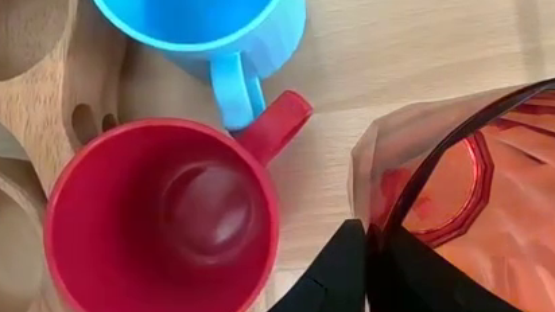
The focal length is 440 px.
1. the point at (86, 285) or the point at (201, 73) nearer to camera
The point at (86, 285), it seems.
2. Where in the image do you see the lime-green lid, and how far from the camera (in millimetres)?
I can't spot any lime-green lid.
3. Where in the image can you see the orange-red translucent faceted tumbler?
(539, 225)
